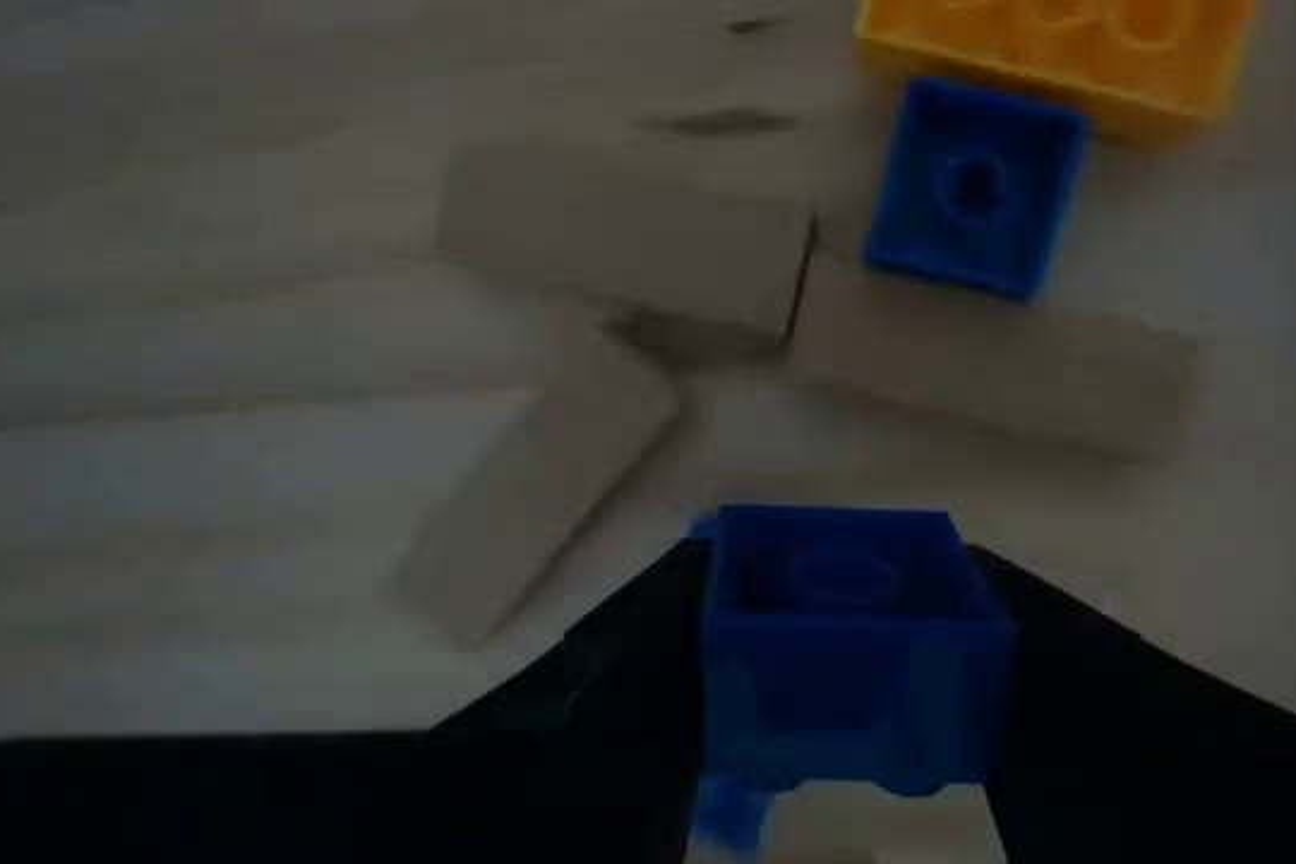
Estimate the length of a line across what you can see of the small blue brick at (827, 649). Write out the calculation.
True span ≈ 3.1 cm
Opposite edges: (701, 647), (1010, 653)
Span in the image = sqrt((1010 - 701)^2 + (653 - 647)^2) = 309 px
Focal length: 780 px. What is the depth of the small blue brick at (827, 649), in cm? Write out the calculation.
Distance = focal length * true span / span in the image = 780 * 3.1 / 309 = 7.8 cm
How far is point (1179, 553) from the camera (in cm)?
16.2
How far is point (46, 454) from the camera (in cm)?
19.4
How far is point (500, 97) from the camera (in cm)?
16.9
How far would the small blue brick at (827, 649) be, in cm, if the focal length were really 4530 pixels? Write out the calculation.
Distance = focal length * true span / span in the image = 4530 * 3.1 / 309 = 45.4 cm
